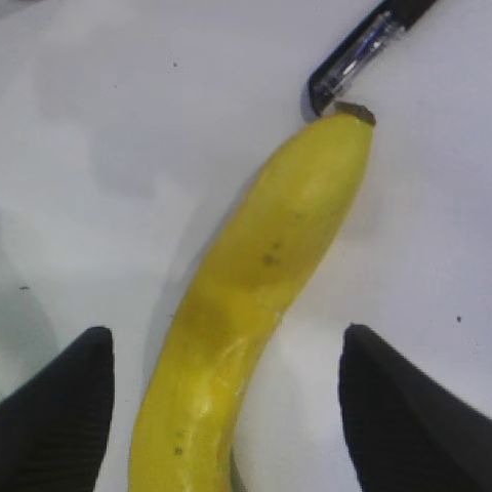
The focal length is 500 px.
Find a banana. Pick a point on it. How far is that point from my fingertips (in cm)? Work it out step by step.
Where the fingertips would meet: at (225, 362), depth: about 12.0 cm
Banana: at (256, 297), depth: about 15.5 cm
Ahead = object depth - fingertip depth = 15.5 - 12.0 = 3.5 cm
Right of the fingertips: about 1.0 cm
Down from the fingertips: about -1.1 cm
Straight-line distance = sqrt(ahead^2 + right^2 + down^2) = sqrt(3.5^2 + 1.0^2 + (-1.1)^2) = 3.8 cm
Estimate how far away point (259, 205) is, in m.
0.156
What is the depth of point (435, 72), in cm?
16.8
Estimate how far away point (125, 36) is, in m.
0.204
